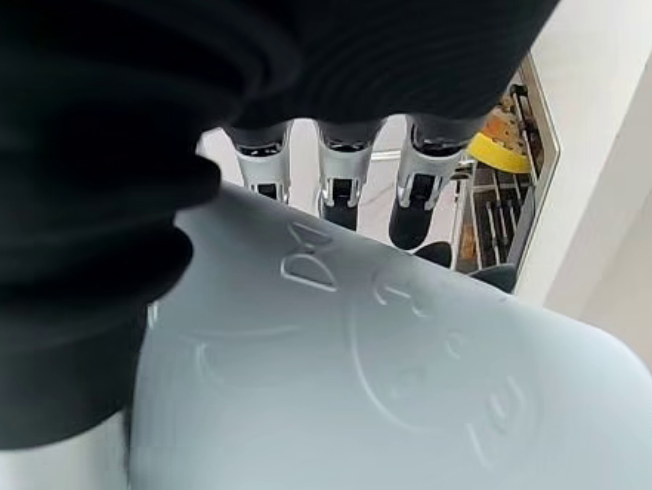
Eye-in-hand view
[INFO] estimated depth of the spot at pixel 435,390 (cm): 10
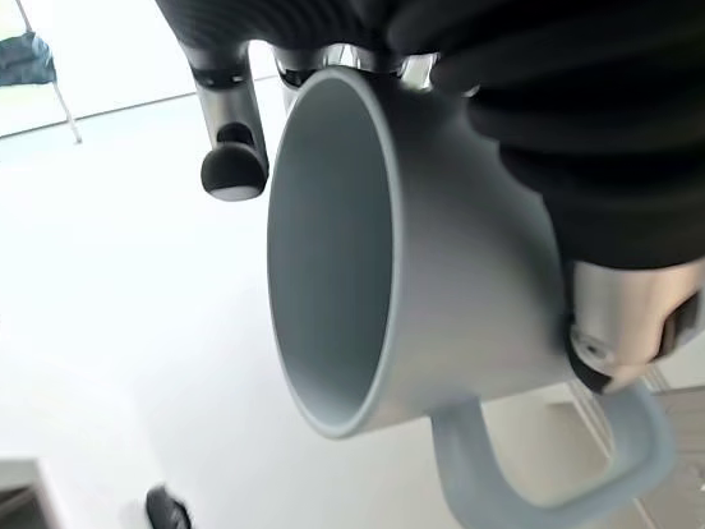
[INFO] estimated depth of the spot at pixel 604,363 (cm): 8
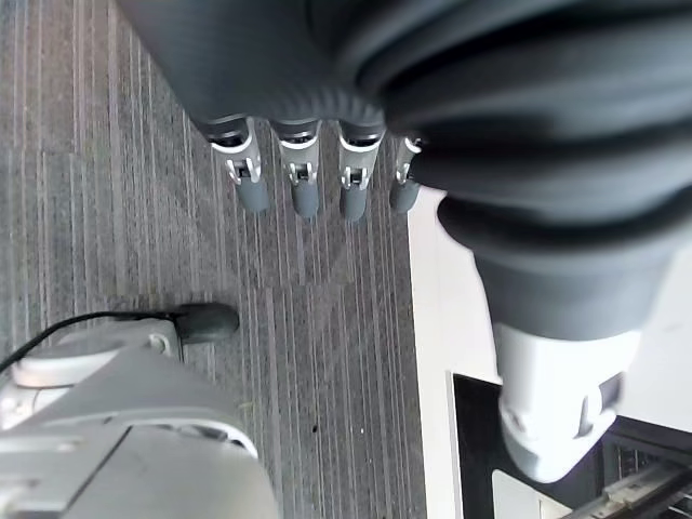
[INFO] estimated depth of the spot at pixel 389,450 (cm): 72
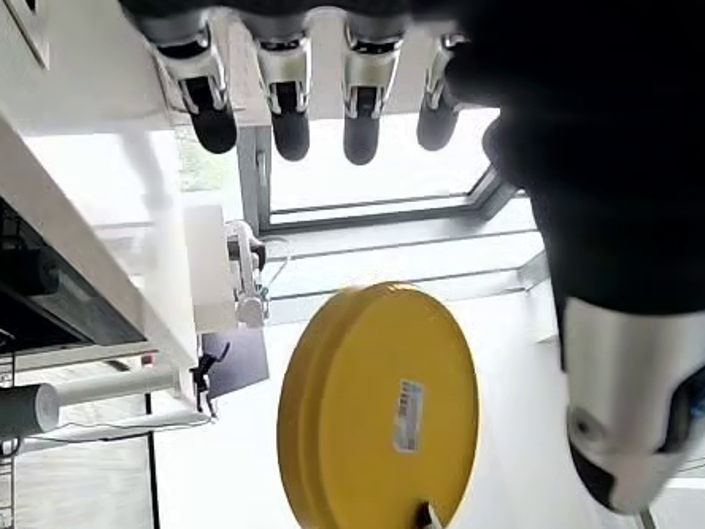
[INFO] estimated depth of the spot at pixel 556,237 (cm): 6
